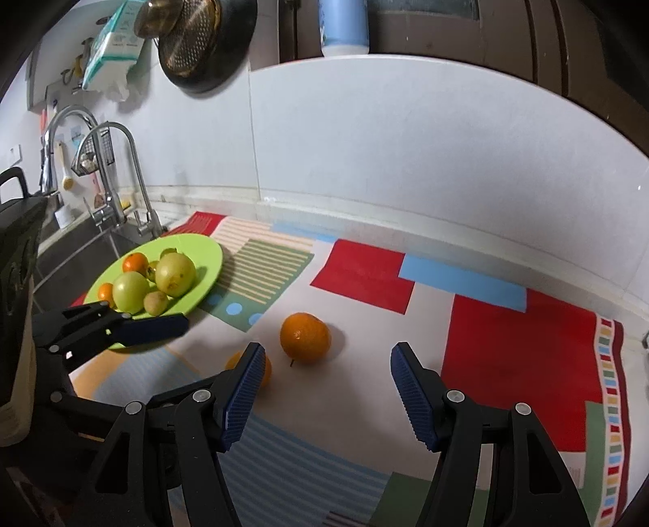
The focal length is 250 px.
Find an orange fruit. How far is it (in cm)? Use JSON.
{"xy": [305, 337], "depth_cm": 17.5}
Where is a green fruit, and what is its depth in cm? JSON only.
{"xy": [174, 269], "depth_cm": 22.3}
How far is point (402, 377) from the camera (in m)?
0.098
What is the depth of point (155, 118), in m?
0.352
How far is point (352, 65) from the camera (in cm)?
19.5
